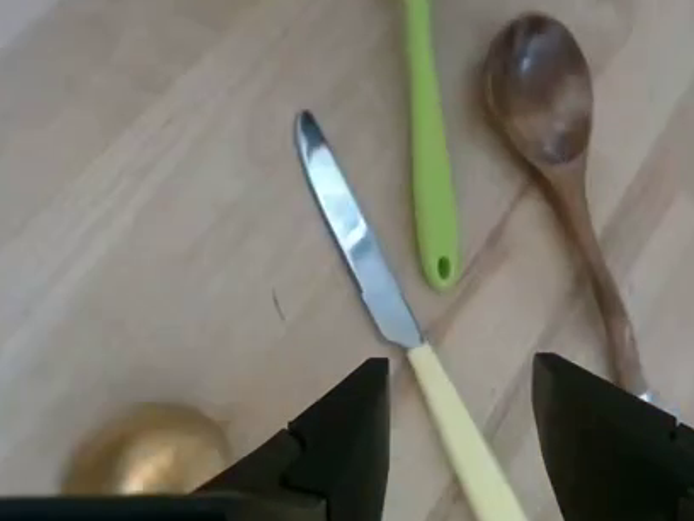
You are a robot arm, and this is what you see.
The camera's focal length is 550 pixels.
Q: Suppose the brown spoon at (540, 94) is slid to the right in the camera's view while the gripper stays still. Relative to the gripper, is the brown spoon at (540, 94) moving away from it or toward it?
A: away from it
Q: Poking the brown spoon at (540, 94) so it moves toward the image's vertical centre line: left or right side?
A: right
